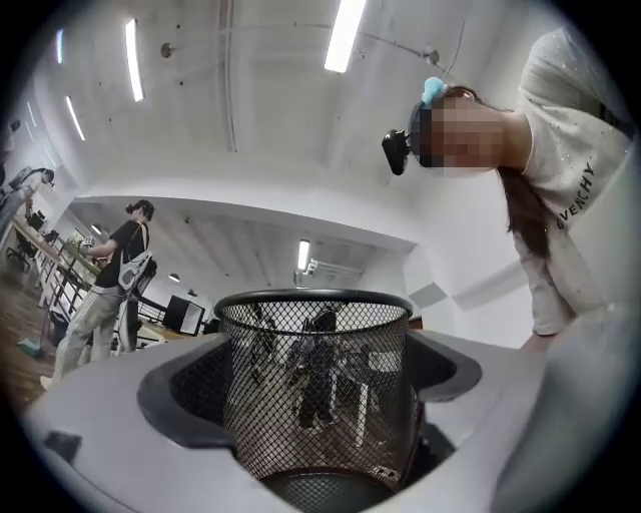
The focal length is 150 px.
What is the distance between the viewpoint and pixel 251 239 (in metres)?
4.009

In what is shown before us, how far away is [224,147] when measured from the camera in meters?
1.961

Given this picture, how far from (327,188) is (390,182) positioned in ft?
3.432

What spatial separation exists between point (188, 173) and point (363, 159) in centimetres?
254.6

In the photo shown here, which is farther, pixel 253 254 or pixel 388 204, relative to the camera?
pixel 253 254

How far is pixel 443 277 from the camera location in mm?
1253

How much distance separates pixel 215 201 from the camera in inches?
55.19

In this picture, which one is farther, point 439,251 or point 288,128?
point 288,128

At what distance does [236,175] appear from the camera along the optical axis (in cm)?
167.5

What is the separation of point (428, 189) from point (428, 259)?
0.996 meters

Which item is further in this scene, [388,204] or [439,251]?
[388,204]

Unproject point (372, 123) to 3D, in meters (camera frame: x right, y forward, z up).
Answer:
(0.651, 1.500, 1.699)

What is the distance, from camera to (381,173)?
2.069 m

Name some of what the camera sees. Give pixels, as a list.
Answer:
- wastebasket (315, 386)

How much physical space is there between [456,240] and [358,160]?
5.500ft

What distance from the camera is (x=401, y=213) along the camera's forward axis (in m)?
1.824

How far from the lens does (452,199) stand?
1261 millimetres

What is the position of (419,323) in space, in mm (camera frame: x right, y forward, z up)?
(1267, 1662, -854)
